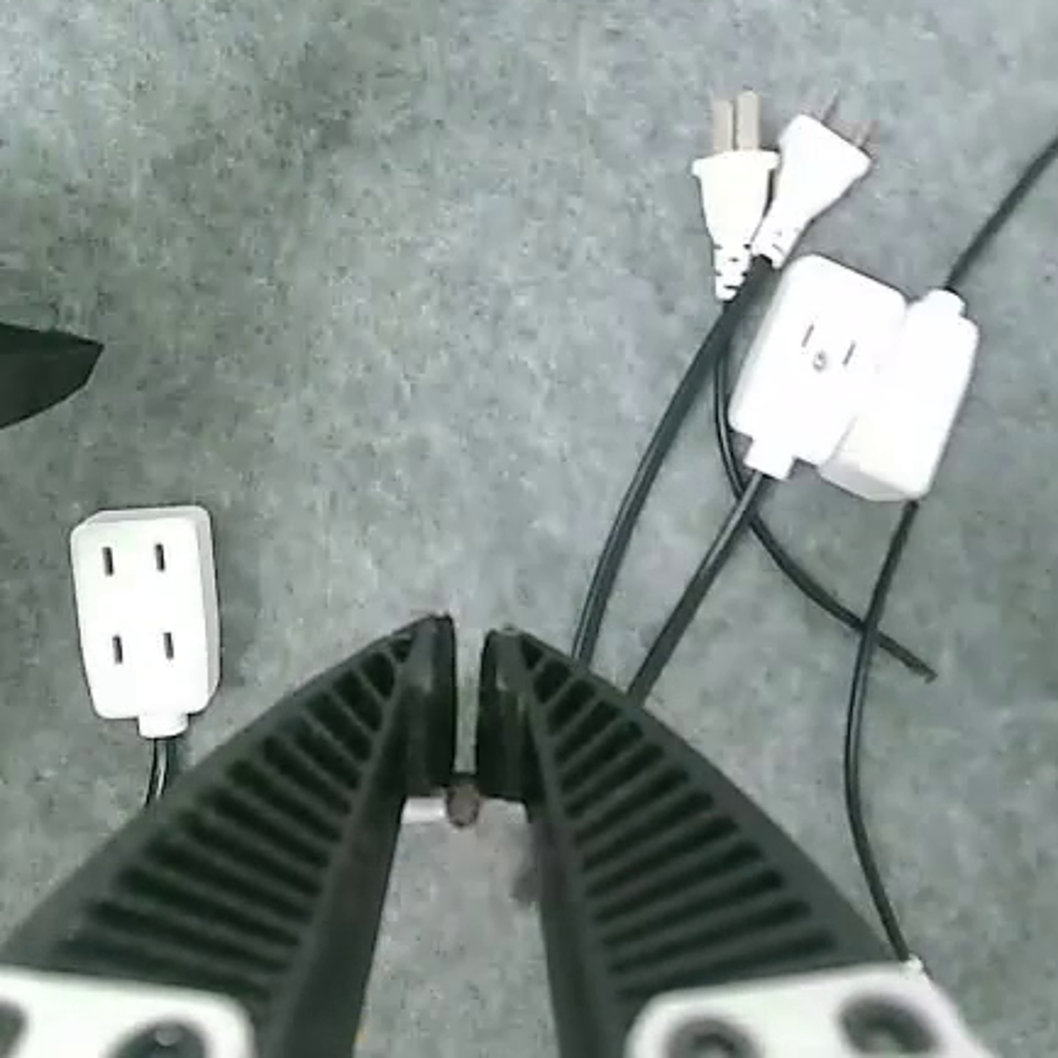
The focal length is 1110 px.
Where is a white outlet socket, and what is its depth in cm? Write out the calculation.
Location: (147, 609)
Endpoints: (140, 508), (156, 737)
Size in the image = sqrt((156 - 140)^2 + (737 - 508)^2) = 230 px
Physical size ≈ 6.0 cm
Depth = focal length * physical size / size in the image = 1110 * 6.0 / 230 = 29.0 cm
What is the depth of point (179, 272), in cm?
29.6
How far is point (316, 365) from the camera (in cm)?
29.9
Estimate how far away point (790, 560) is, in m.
0.308
